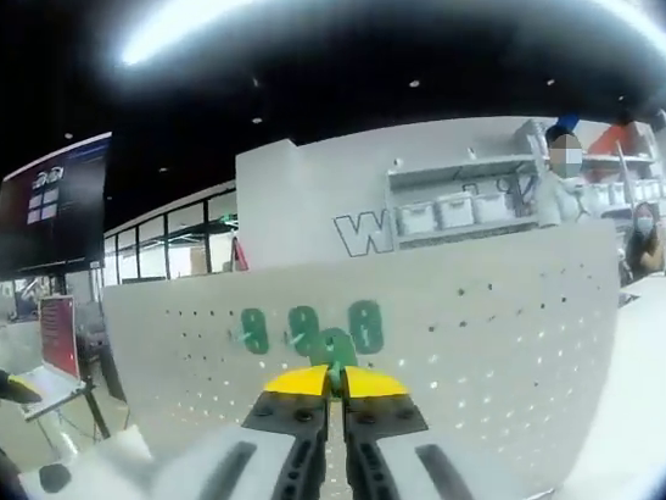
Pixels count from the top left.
Of the white perforated pegboard plate at (475,325) and the surface at (533,178), which has the smaller depth? Answer: The white perforated pegboard plate at (475,325).
How far into the scene is the surface at (514,387), counting from the camera? Measure in metres. Answer: About 0.16 m.
The surface at (369,159) to the white perforated pegboard plate at (475,325), how far? Measure in metres. Answer: About 2.73 m.
Please compute the straight-line distance between the surface at (406,267) and the surface at (309,248). Measure in metres. Answer: About 2.60 m.
Estimate, in the real 3D scene, the distance from the surface at (312,221) to the surface at (514,387). Measure in metres. Answer: About 2.71 m.
